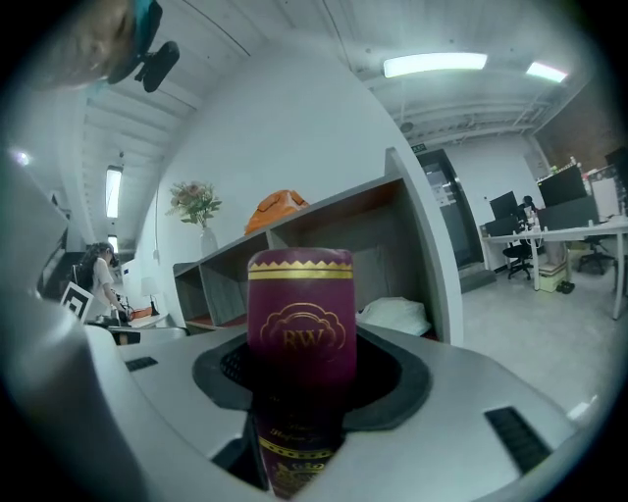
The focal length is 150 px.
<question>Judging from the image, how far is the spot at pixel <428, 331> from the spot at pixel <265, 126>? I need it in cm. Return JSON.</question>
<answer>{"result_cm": 78.7}</answer>
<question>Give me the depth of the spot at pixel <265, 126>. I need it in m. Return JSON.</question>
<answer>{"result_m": 0.468}</answer>
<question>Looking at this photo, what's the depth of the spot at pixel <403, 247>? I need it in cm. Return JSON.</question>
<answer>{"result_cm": 29.8}</answer>
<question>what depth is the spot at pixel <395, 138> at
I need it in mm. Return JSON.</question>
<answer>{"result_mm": 295}</answer>
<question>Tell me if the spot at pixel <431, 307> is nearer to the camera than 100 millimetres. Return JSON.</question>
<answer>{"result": false}</answer>
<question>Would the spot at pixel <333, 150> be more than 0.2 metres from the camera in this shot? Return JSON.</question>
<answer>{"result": true}</answer>
